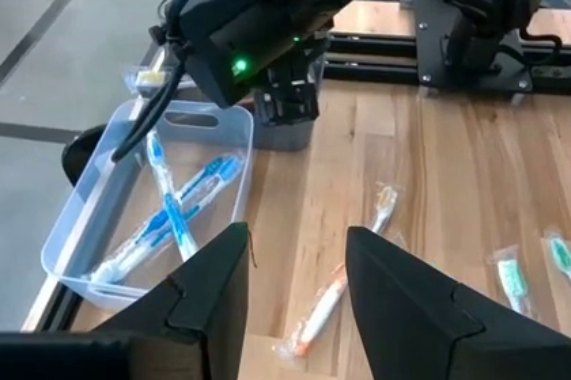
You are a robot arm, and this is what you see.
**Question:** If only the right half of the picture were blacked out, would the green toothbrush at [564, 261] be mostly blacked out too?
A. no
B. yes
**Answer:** B.

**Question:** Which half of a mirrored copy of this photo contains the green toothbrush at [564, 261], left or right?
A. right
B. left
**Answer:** B.

